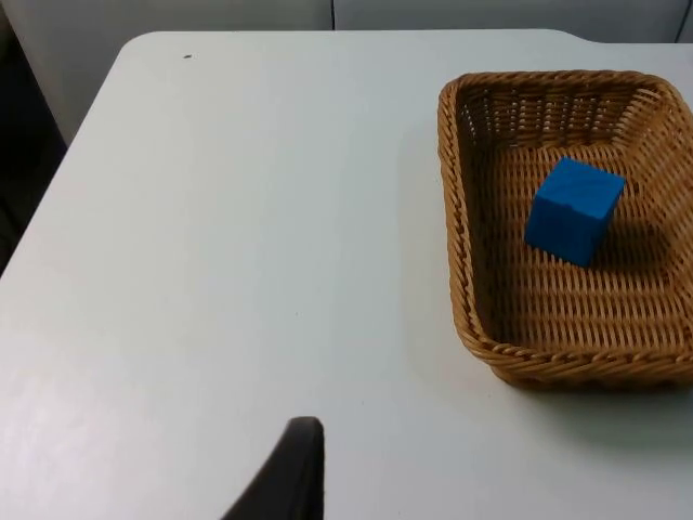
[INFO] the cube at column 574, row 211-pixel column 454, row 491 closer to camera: pixel column 454, row 491
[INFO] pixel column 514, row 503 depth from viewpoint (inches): 15.9
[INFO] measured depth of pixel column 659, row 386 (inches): 17.7
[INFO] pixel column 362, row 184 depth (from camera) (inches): 23.6
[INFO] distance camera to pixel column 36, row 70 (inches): 37.5
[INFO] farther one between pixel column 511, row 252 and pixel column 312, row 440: pixel column 511, row 252
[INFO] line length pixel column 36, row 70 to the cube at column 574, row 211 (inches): 31.8
